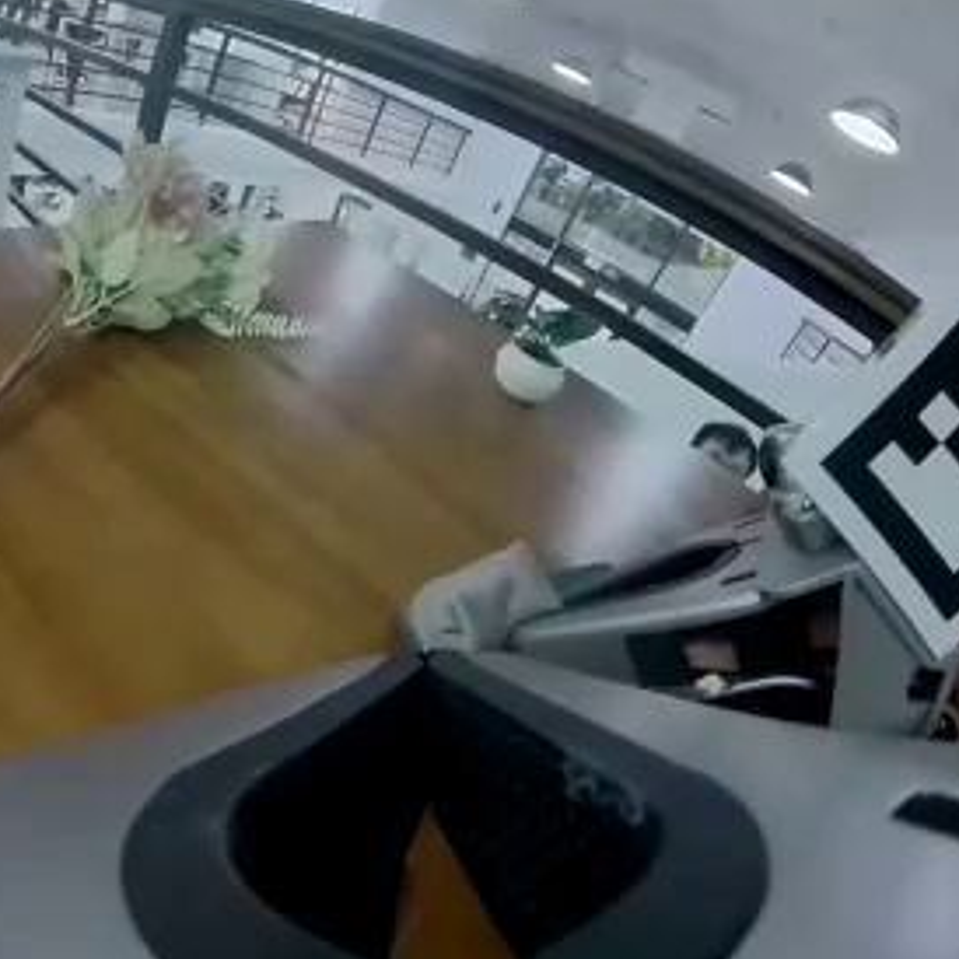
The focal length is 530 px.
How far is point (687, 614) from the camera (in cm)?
14.3
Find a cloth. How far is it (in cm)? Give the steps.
Location: (467, 610)
Edge pixels: (411, 638), (544, 576)
Size in the image = √((544 − 411)² + (638 − 576)²) = 147 px
True size ≈ 5.9 cm
Distance = focal length × true size ÷ size in the image = 530 × 5.9 ÷ 147 = 21.3 cm
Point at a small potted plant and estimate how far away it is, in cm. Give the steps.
Location: (530, 369)
Edge pixels: (499, 384), (545, 310)
Size in the image = √((545 − 499)² + (384 − 310)²) = 87 px
True size ≈ 7.4 cm
Distance = focal length × true size ÷ size in the image = 530 × 7.4 ÷ 87 = 45.1 cm
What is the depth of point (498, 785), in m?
0.08
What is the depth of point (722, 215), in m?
0.56
